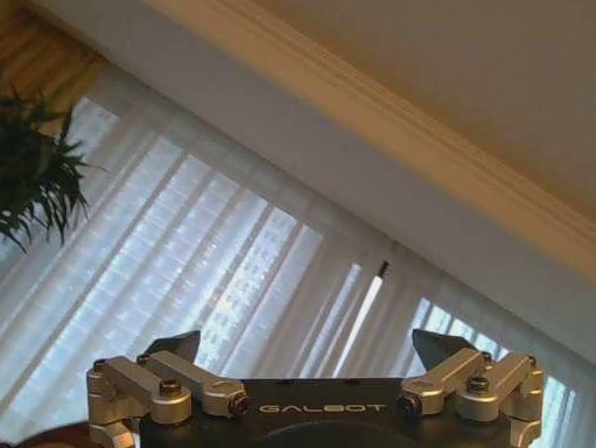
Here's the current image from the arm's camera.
Operator: What is the depth value of the surface at (x=281, y=130)?
A: 2.06 m
B: 0.54 m
C: 1.05 m
Robot: A
Operator: Find the depth of the surface at (x=28, y=251).
A: 4.11 m
B: 7.83 m
C: 2.16 m
Robot: C
Operator: what is distance of the surface at (x=58, y=379) to the camera
A: 2.06 m
B: 4.25 m
Robot: A
Operator: Estimate, in the real 3D scene, the distance from the surface at (x=28, y=251) to the surface at (x=106, y=61).
A: 1.07 m
B: 1.87 m
C: 3.27 m
Robot: A
Operator: Let me know the depth of the surface at (x=172, y=312).
A: 1.09 m
B: 9.89 m
C: 4.74 m
D: 2.28 m
Robot: D
Operator: Depth estimate for the surface at (x=69, y=277), please.
A: 2.20 m
B: 1.02 m
C: 0.22 m
D: 0.47 m
Robot: A
Operator: How far is the surface at (x=106, y=61) from where the picture was taken?
A: 2.42 m
B: 1.63 m
C: 3.58 m
Robot: A
